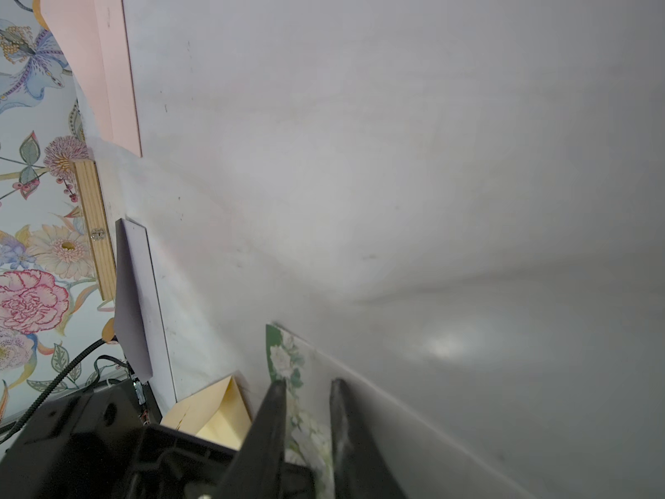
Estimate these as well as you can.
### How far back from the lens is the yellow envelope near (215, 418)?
Looks like 15.9cm.

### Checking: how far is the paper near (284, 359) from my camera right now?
About 12.2cm.

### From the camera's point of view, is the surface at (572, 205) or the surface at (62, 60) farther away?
The surface at (62, 60) is further.

